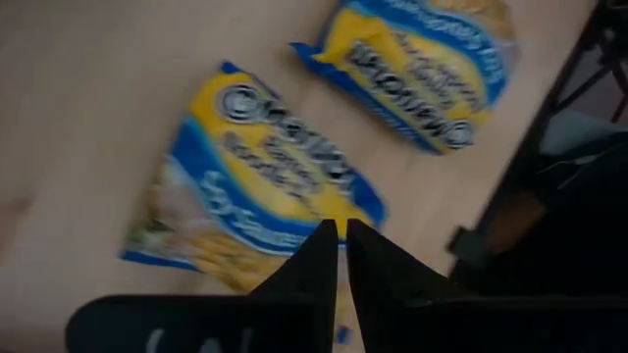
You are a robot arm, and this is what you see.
Input: So how far away from us is the spot at pixel 482,147 in this picture? Use cm. A rough figure will do.
Output: 26 cm
Input: depth from camera for the spot at pixel 409,211
Use cm. A rough figure will do.
Output: 24 cm
Input: What's the distance from my viewpoint to the spot at pixel 17,204? Use cm. A rough figure will do.
Output: 14 cm
Input: The spot at pixel 336,113 is how far from the spot at pixel 17,204? Use cm. A rough figure will do.
Output: 16 cm
Input: Of the spot at pixel 251,256 and the spot at pixel 336,113, which is a longer way from the camera?
Output: the spot at pixel 336,113
Input: So how far is the spot at pixel 482,147 from the spot at pixel 253,156? Use cm. A rough figure will do.
Output: 21 cm
Input: What is the distance between the camera and the spot at pixel 253,156? Use cm. A rough figure will do.
Output: 14 cm
Input: How long would a straight line from the spot at pixel 251,256 to the spot at pixel 409,211 be? Use cm. A rough figure will do.
Output: 14 cm
